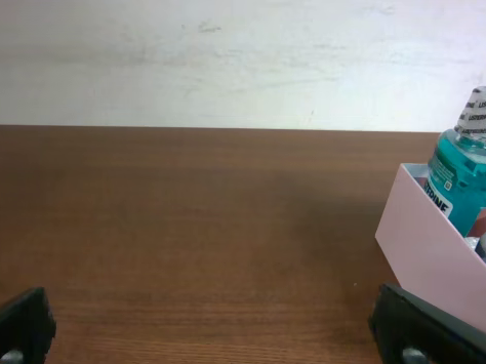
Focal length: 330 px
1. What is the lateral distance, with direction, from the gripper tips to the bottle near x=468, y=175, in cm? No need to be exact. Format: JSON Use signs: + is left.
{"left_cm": -18}
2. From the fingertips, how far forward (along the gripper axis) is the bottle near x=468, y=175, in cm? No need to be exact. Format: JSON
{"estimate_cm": 15}
